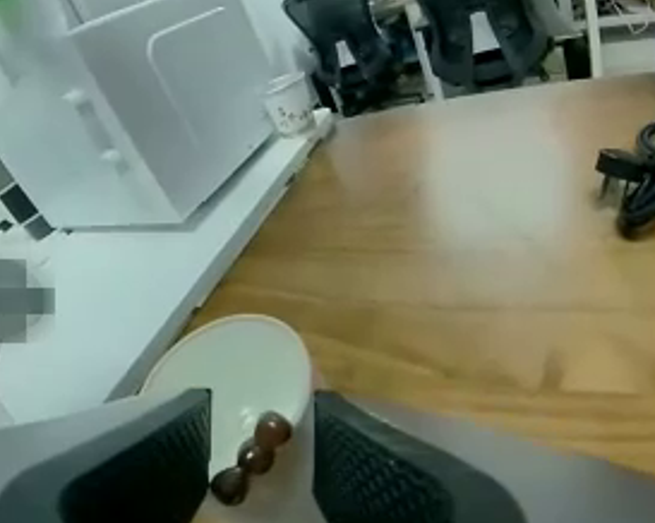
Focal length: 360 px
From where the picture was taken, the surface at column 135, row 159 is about 0.341 meters away.
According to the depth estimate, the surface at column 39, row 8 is 0.261 meters from the camera.
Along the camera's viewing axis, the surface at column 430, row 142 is 0.426 meters out.
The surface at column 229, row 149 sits 0.450 meters from the camera.
